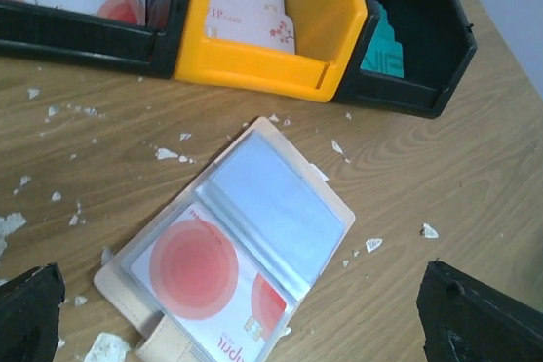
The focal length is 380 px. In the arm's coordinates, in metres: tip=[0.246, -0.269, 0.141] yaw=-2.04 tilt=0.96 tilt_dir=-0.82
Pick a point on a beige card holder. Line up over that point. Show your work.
Beige card holder: at (165, 348)
Spot straight below the gripper: (133, 310)
Error right in the image ≈ 0.016 m
Error up in the image ≈ -0.019 m
Image right, in the arm's axes = (cos(yaw), sin(yaw)) = (cos(-2.04), sin(-2.04)) = (-0.452, -0.892)
Image up, in the arm's axes = (-sin(yaw), cos(yaw)) = (0.892, -0.452)
Move = error right × image right + error up × image up = 0.016 × (-0.452, -0.892) + (-0.019) × (0.892, -0.452) = (-0.024, -0.006) m
Goal = tip + move = (0.246, -0.269) + (-0.024, -0.006) = (0.222, -0.275) m
Distance to move = √((-0.024)² + (-0.006)²) = 0.025 m
Already lined up (within 0.02 m)? 0.025 ≥ 0.02, so no
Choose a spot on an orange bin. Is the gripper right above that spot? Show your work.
Orange bin: at (326, 4)
Spot straight below the gripper: (133, 310)
Error right in the image ≈ 0.107 m
Error up in the image ≈ 0.205 m
Image right, in the arm's axes = (cos(yaw), sin(yaw)) = (cos(-2.04), sin(-2.04)) = (-0.452, -0.892)
Image up, in the arm's axes = (-sin(yaw), cos(yaw)) = (0.892, -0.452)
Move = error right × image right + error up × image up = 0.107 × (-0.452, -0.892) + 0.205 × (0.892, -0.452) = (0.134, -0.188) m
Goal = tip + move = (0.246, -0.269) + (0.134, -0.188) = (0.380, -0.457) m
Distance to move = √(0.134² + (-0.188)²) = 0.231 m
Lined up (within 0.02 m)? 0.231 ≥ 0.02, so no
